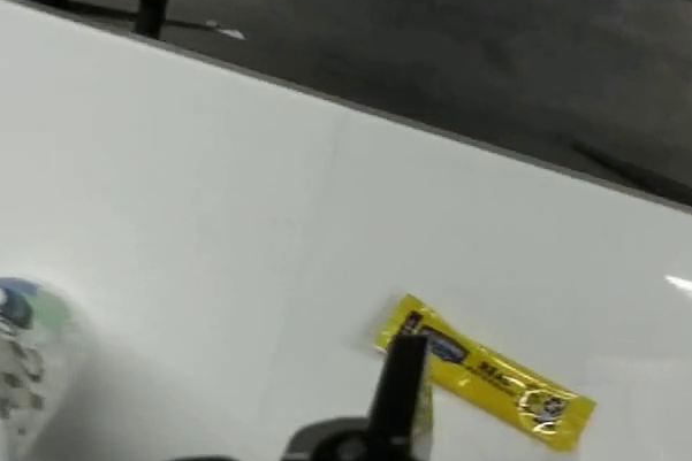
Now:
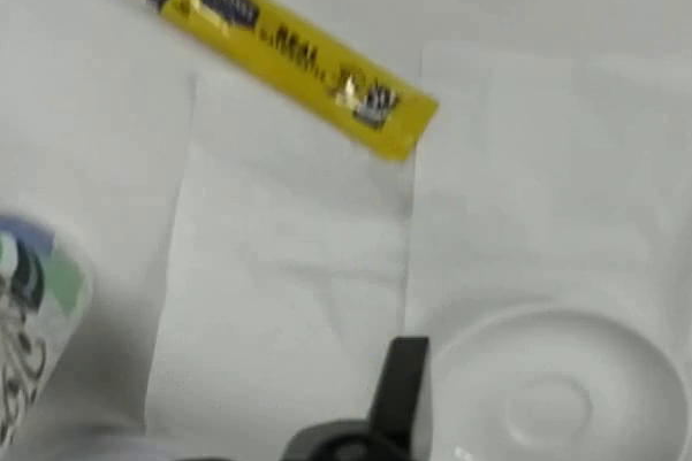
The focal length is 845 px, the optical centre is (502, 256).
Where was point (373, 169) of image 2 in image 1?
[547, 459]
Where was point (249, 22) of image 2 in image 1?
[459, 359]
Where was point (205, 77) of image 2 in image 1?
hidden
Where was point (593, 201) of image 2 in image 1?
out of view
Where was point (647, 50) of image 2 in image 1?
out of view
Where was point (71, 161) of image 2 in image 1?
out of view
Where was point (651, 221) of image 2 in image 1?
out of view
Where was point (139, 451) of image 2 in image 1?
out of view
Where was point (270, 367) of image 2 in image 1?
out of view
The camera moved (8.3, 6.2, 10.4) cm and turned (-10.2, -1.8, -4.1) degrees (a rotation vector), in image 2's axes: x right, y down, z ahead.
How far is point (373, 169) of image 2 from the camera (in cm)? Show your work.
In image 1: (547, 459)
Lens distortion: small
With the camera's turn undone = (547, 459) rotated by (10.2, 1.8, 4.1) degrees = (563, 309)
Parallax in x = 563 - 373 = 190 px
Pixels from centre = 563 - 502 = 61 px
Depth = (focal length × move right - pixels from centre × move ahead) / parallax = (845 × 8.3 - 61 × 10.4) / 190 = (7013.5 - 634.4) / 190 = 6379.1 / 190 = 33.6 cm
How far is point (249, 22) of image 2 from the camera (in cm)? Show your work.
In image 1: (459, 359)
Lens distortion: small
With the camera's turn undone = (459, 359) rotated by (10.2, 1.8, 4.1) degrees = (484, 206)
Parallax in x = 484 - 249 = 235 px
Pixels from centre = 484 - 502 = -18 px
Depth = (focal length × move right - pixels from centre × move ahead) / parallax = (845 × 8.3 - (-18) × 10.4) / 235 = (7013.5 - (-187.2)) / 235 = 7200.7 / 235 = 30.6 cm
